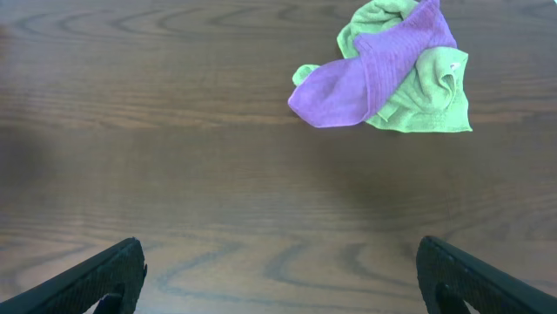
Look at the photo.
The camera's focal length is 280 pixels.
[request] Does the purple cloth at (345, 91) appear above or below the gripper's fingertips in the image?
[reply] above
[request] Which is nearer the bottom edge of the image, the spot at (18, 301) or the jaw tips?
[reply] the spot at (18, 301)
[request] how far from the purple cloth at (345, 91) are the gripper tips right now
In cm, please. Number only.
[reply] 35.6
